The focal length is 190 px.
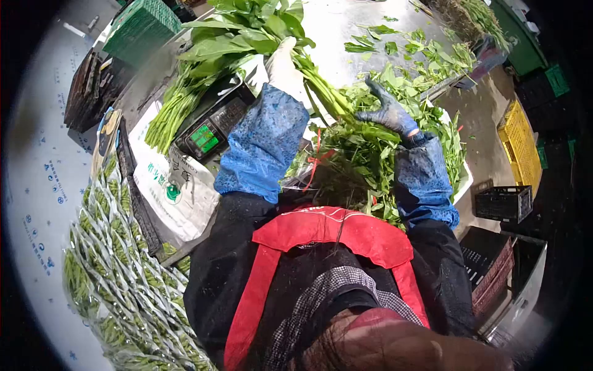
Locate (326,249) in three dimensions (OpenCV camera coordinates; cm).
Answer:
(4.3, 8.9, 25.2)

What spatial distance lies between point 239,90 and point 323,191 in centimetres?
44.5

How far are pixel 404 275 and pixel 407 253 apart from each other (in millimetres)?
30

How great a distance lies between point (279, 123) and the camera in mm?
294

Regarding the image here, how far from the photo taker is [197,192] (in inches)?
25.85

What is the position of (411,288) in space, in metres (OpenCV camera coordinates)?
(0.141, 0.126, 0.175)

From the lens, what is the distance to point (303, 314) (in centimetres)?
15.0

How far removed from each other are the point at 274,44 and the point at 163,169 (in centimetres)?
70.1

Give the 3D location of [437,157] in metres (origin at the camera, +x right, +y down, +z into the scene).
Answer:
(0.264, -0.052, 0.283)

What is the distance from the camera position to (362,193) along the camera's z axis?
61.4 cm

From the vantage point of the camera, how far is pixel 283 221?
28.6cm

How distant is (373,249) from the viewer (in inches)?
9.19

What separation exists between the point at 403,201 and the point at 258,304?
15.67 inches

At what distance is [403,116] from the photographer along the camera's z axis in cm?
30.4

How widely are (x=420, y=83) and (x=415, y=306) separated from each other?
2.584ft

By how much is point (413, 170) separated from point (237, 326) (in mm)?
366

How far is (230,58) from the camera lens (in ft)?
0.857

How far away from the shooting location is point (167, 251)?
0.683 m
